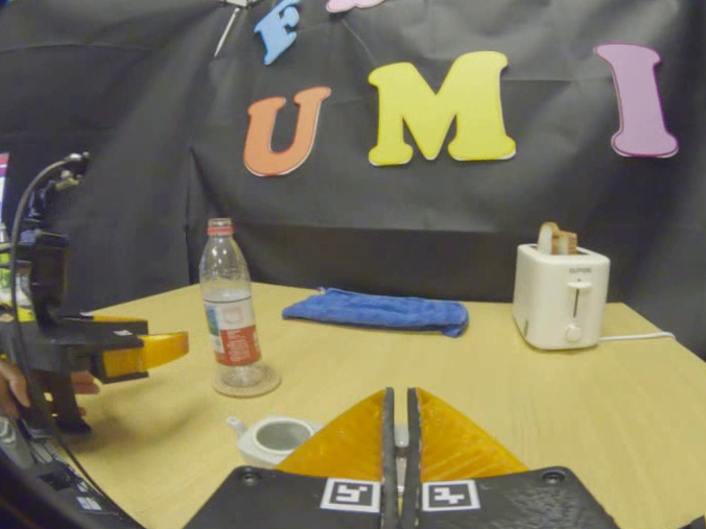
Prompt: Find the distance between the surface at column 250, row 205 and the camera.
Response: ~111.2 centimetres

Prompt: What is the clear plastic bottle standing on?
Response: A round coaster

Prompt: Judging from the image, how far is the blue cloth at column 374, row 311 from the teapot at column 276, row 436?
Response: ~44.0 centimetres

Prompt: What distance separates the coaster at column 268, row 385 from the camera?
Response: ~39.8 centimetres

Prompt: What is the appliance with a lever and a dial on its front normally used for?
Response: It is used for browning slices of bread.

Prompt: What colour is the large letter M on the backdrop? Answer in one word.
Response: Yellow

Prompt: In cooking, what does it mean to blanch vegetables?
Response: Boil briefly, then cool quickly

